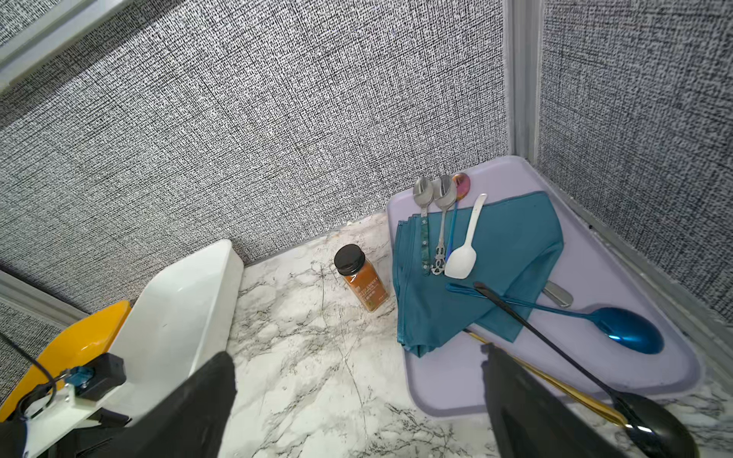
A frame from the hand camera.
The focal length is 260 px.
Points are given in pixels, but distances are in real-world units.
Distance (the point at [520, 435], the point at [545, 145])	54.9 cm
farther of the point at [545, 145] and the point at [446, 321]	the point at [545, 145]
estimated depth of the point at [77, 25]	35.5 cm
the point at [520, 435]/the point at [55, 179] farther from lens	the point at [55, 179]
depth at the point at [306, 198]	59.0 cm
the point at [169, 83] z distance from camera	44.0 cm
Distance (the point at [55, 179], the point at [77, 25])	34.0 cm
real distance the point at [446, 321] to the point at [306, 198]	38.9 cm
